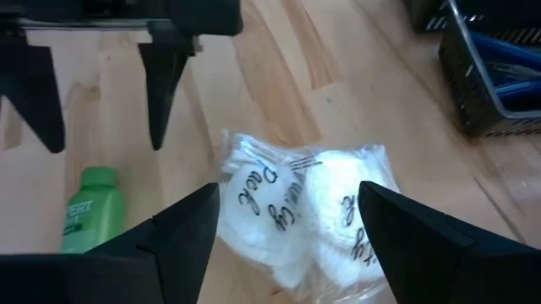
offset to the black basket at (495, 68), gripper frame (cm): right: 17.0 / up: 4.0 / forward: 13.1
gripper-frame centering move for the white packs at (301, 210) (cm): right: 0.8 / down: 3.6
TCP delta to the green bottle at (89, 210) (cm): left: 13.1 / down: 4.6 / forward: 6.1
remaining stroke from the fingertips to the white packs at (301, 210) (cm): 4.5
